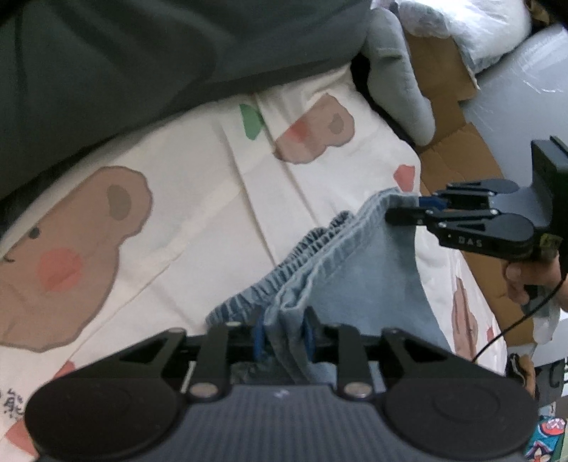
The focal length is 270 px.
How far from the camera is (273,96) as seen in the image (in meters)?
0.316

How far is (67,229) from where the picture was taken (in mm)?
159

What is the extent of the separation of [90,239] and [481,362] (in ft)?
2.643

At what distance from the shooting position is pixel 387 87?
0.364 meters

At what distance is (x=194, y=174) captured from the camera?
24.1 cm

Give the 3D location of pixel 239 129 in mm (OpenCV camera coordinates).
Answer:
(-51, -138, 287)

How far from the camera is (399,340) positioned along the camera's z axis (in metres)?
0.084

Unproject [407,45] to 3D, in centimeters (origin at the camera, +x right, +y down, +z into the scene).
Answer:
(29.7, -47.6, 43.3)

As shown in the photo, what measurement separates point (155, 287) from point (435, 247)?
511 millimetres

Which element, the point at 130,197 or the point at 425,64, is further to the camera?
the point at 425,64

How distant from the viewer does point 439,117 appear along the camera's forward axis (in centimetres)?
52.0

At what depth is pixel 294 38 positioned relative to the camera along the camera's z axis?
0.234 metres

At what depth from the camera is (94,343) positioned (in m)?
0.147

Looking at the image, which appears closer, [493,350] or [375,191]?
[375,191]

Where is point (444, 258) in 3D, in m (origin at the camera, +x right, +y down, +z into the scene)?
(0.355, 0.028, 0.493)

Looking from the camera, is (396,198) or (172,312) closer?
(172,312)

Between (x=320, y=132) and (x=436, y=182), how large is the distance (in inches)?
18.53

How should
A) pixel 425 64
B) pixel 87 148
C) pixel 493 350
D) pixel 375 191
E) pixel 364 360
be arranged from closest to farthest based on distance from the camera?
pixel 364 360 → pixel 87 148 → pixel 375 191 → pixel 425 64 → pixel 493 350

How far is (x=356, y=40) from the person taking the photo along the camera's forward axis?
294mm

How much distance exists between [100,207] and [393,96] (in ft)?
1.495

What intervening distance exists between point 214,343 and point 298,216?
0.218m

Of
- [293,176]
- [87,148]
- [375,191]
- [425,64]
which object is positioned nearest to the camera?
[87,148]

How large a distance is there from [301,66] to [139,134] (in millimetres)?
223
